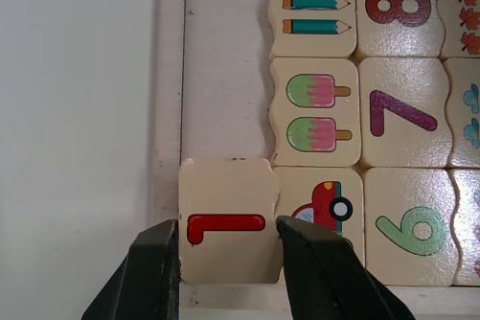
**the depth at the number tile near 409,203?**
11.3 cm

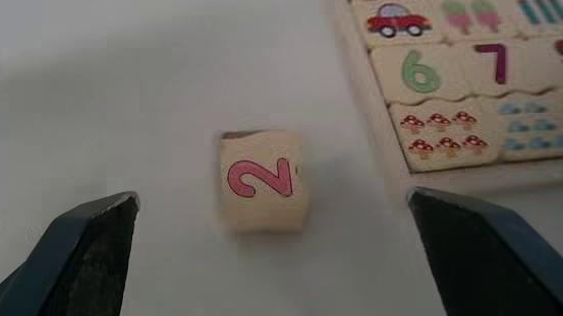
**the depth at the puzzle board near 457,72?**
15.8 cm

